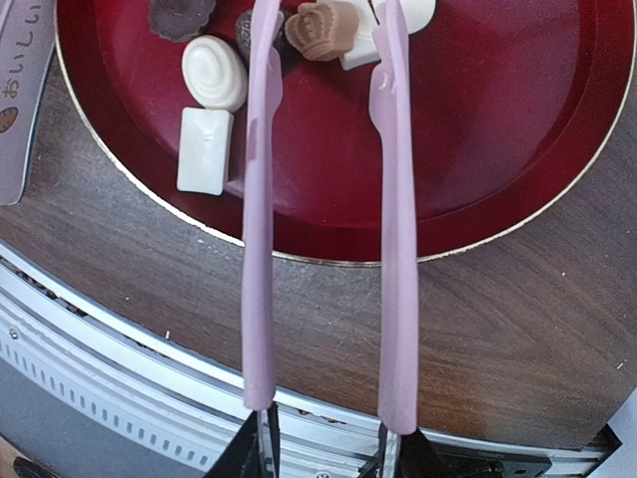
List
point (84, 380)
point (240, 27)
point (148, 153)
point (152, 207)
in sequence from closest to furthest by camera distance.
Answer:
point (240, 27), point (148, 153), point (152, 207), point (84, 380)

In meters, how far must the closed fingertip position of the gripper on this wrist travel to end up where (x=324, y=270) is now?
0.088

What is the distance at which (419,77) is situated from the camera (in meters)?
0.140

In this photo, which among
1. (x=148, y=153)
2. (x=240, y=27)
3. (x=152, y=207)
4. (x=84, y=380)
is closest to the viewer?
(x=240, y=27)

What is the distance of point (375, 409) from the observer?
20.4cm

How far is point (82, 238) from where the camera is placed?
0.167 meters

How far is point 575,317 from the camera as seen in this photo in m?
0.184

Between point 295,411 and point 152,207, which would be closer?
point 152,207

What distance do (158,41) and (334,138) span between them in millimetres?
100

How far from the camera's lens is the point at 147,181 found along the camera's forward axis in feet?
0.435

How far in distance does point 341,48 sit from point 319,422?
0.729 feet

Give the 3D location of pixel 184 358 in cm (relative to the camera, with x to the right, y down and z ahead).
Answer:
(-8.7, 7.6, 19.1)

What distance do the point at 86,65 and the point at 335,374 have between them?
0.220 metres

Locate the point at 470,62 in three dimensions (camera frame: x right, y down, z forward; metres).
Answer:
(0.070, -0.083, 0.137)

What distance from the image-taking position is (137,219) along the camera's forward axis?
0.163 meters

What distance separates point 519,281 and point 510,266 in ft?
0.043

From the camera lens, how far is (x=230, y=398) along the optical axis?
200 millimetres

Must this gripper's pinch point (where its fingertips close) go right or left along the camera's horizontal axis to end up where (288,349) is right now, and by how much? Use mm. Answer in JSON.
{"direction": "left", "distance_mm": 22}

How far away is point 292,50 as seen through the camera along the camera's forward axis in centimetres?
13.6

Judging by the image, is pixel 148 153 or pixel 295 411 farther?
pixel 295 411

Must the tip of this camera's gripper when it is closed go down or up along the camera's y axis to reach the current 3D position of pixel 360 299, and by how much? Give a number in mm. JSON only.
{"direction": "up", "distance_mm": 21}

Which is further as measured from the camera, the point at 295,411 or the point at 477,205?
the point at 295,411

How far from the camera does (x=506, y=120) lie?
0.476ft

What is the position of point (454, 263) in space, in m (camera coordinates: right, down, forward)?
(0.070, 0.014, 0.171)

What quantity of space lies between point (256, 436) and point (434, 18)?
177 millimetres

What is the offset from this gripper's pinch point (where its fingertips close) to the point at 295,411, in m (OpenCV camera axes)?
(-0.021, 0.063, 0.114)

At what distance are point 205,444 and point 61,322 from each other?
0.462 ft
